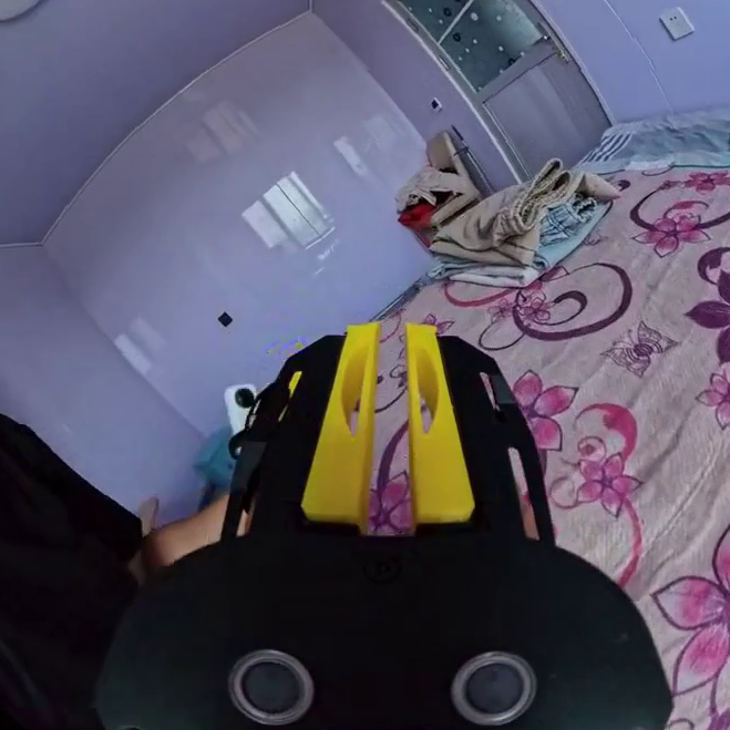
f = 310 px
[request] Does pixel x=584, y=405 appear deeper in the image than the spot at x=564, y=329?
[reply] nope
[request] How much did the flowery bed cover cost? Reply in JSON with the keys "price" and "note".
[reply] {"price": null, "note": "The photo doesn't show what the bed cover cost."}
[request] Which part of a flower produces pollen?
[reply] The anther, part of the stamen
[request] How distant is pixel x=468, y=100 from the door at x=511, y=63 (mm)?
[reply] 480 mm
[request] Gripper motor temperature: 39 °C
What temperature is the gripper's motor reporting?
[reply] 39 °C
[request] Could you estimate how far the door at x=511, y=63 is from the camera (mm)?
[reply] 975 mm
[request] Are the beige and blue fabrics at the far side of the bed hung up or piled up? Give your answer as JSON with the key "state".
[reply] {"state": "piled up"}
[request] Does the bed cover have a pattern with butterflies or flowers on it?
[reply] Yes, it does.
